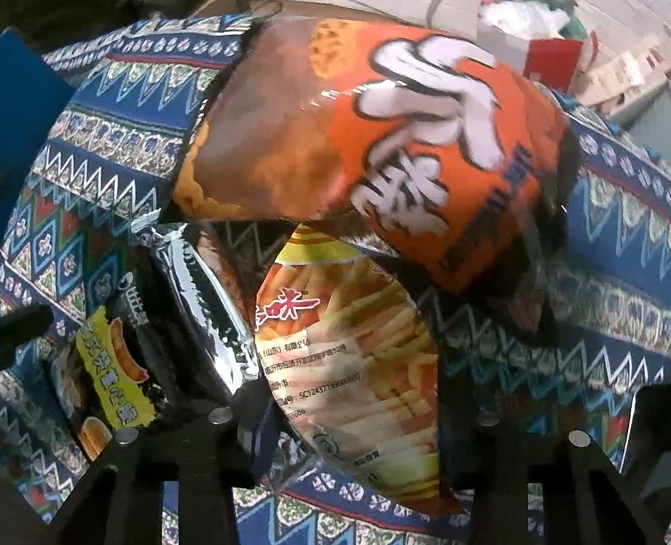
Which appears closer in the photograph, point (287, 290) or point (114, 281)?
point (287, 290)

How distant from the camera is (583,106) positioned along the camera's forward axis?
0.404 ft

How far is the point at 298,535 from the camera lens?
12.2 cm

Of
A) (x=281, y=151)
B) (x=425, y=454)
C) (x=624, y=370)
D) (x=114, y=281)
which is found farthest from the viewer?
(x=114, y=281)

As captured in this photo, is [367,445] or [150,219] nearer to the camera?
[367,445]

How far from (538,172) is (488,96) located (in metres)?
0.025

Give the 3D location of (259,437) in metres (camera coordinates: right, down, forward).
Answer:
(-0.020, 0.042, 0.074)

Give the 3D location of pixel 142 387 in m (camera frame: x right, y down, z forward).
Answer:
(-0.085, 0.050, 0.118)

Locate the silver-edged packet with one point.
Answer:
(199, 304)

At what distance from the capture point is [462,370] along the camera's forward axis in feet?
0.441

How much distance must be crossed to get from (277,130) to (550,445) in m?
0.118

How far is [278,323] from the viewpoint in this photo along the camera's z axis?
0.091 m

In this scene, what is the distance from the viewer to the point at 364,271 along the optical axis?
0.091 meters

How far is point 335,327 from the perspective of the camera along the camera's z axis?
0.087 metres

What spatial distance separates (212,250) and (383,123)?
0.298ft

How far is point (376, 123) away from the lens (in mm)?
79

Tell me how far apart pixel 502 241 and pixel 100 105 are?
267 mm

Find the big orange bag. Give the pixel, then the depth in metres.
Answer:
[367, 146], 0.085 metres

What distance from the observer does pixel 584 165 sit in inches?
4.79
